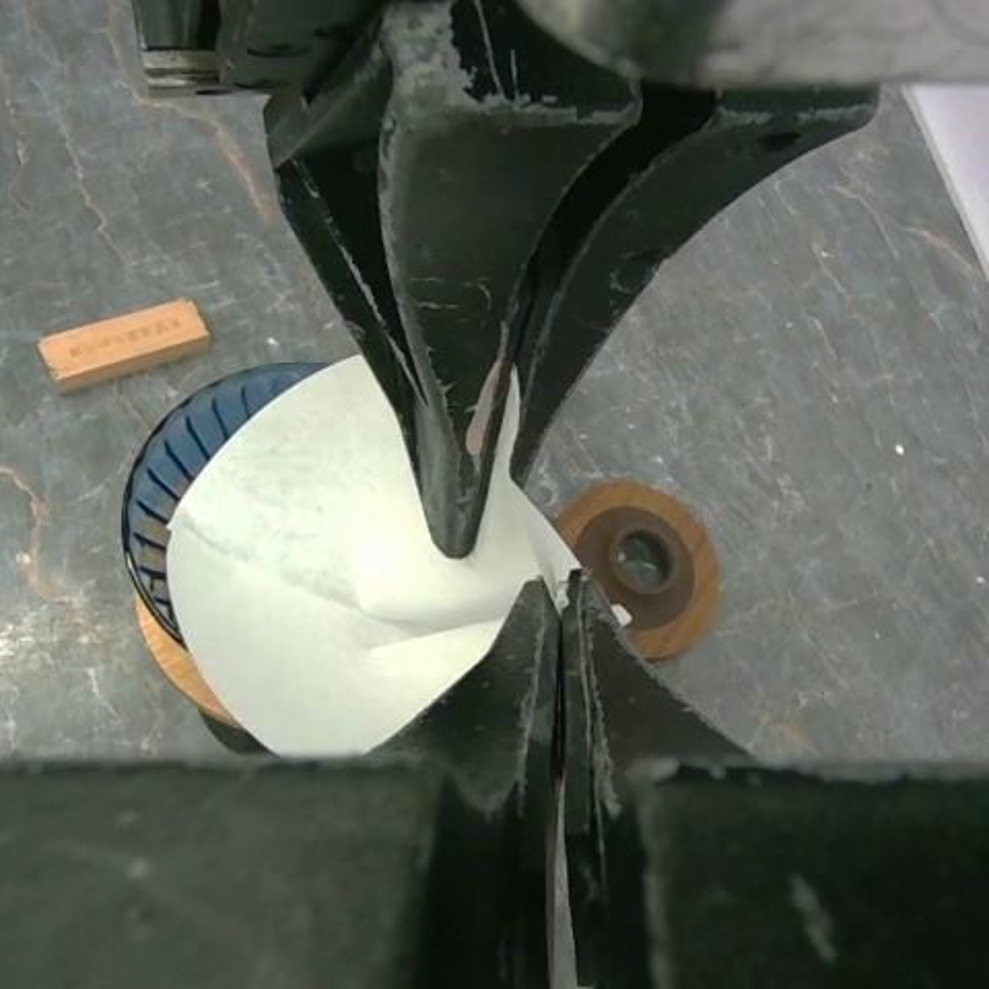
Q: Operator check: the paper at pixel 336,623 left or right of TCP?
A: Left.
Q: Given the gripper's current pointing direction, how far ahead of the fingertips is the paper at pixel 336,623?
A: 0.4 inches.
